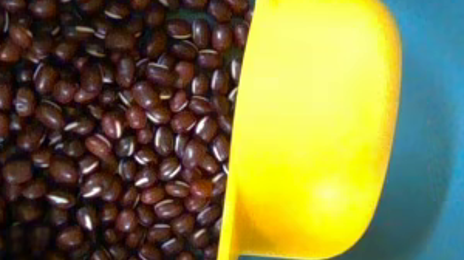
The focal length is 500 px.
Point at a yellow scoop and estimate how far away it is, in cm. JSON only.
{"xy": [319, 79], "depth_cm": 10.0}
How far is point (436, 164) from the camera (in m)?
0.125
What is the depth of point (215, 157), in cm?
14.7
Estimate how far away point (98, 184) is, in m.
0.138
